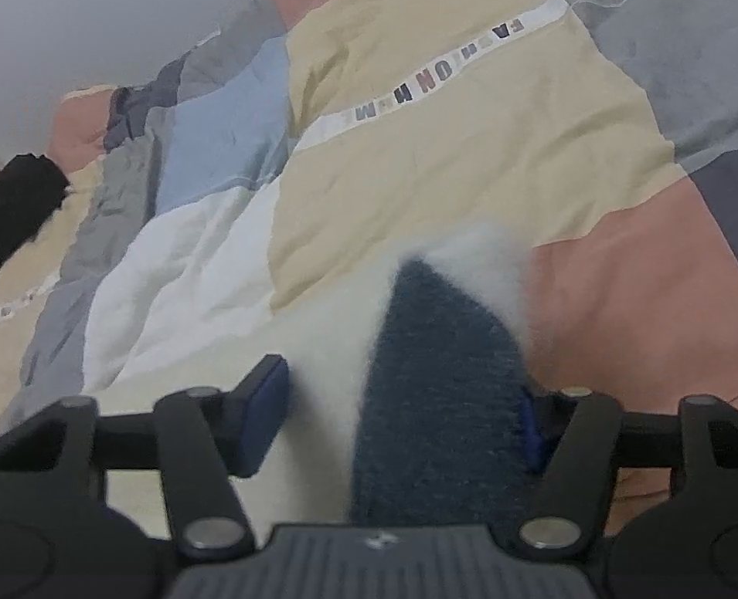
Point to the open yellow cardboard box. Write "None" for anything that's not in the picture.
None
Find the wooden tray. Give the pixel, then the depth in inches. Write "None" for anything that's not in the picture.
None
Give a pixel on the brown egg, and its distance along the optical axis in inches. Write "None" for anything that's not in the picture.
None
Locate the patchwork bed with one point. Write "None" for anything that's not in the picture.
(669, 156)
